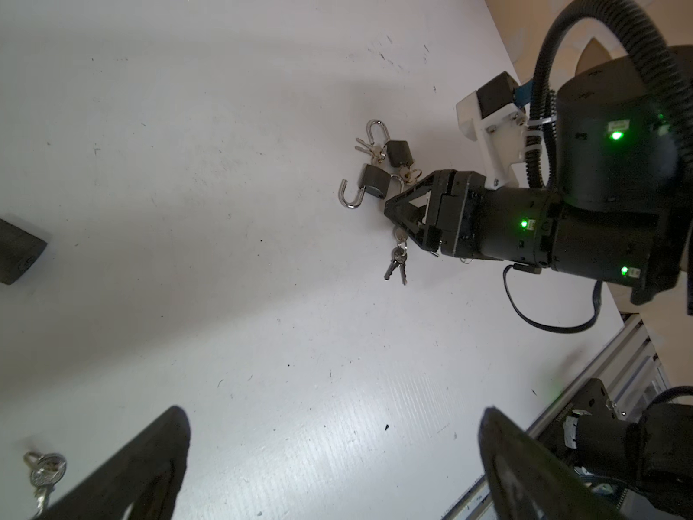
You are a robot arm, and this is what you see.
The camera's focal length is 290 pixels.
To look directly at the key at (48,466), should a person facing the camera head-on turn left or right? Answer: Right
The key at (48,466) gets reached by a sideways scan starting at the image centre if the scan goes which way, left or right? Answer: Left
